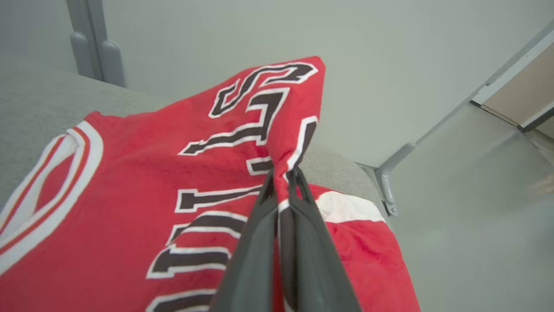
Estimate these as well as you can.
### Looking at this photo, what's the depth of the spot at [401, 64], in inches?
Around 22 in.

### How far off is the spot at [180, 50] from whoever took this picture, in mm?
Looks like 520 mm.

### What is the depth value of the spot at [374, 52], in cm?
Approximately 52 cm.

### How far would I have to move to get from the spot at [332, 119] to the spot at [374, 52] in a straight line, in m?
Best guess: 0.22 m.

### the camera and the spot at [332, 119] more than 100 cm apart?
nope

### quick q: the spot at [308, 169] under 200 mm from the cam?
nope

